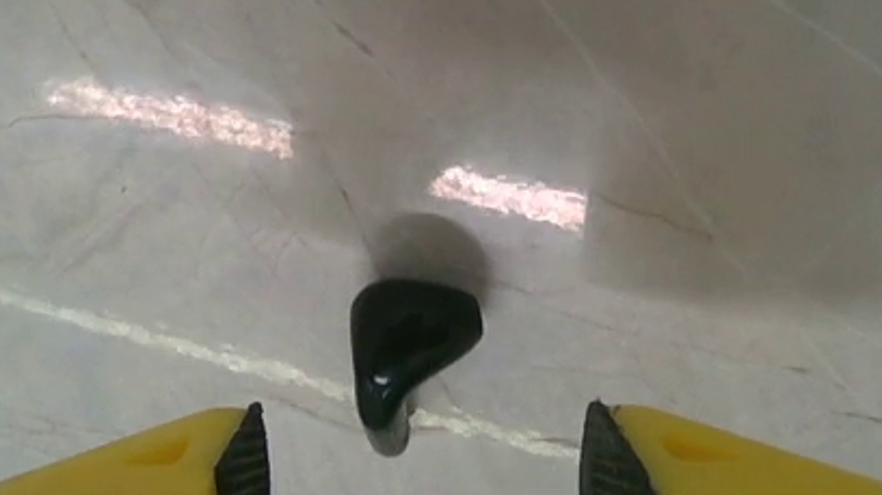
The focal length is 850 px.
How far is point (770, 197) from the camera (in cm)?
9.6
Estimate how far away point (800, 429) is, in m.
0.11
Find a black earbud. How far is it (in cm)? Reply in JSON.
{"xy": [411, 327], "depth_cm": 10.4}
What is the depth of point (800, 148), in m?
0.09
